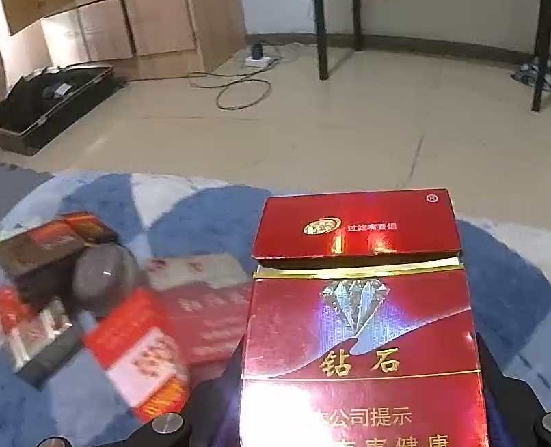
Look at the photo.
Length of the straight line joining the spot at pixel x=306, y=332 and the spot at pixel x=258, y=336? (Unit: m) -> 0.012 m
nearer the camera? the red cigarette box seen at x=364, y=355 or the spot at pixel x=491, y=49 -> the red cigarette box seen at x=364, y=355
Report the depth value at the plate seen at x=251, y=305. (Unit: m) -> not in this picture
